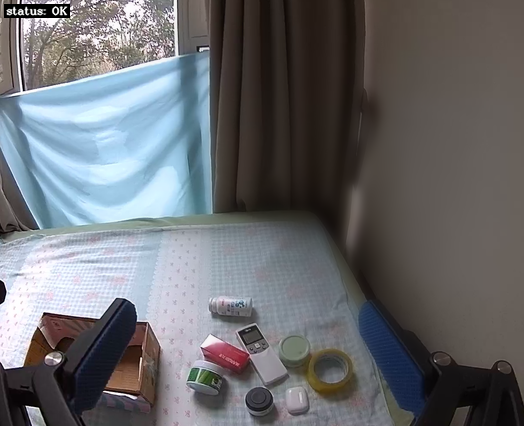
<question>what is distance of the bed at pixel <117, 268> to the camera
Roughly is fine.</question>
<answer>30 in.</answer>
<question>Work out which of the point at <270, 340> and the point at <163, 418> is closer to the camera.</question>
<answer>The point at <163, 418>.</answer>
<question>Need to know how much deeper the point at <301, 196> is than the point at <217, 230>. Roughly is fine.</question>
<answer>6 in.</answer>
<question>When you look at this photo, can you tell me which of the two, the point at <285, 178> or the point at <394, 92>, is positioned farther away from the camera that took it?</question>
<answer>The point at <285, 178>.</answer>
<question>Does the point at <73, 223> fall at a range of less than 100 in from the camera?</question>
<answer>Yes.</answer>
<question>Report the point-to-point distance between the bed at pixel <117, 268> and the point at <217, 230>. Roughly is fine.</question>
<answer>15 in.</answer>
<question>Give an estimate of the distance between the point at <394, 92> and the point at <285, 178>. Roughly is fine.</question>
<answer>21 in.</answer>
